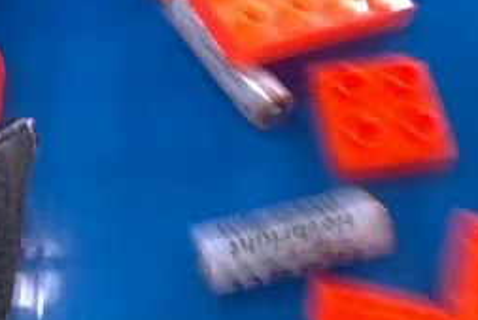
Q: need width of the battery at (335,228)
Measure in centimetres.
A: 1.8 cm.
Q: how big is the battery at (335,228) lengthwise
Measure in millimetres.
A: 49 mm.
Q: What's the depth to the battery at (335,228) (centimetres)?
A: 18.3 cm.
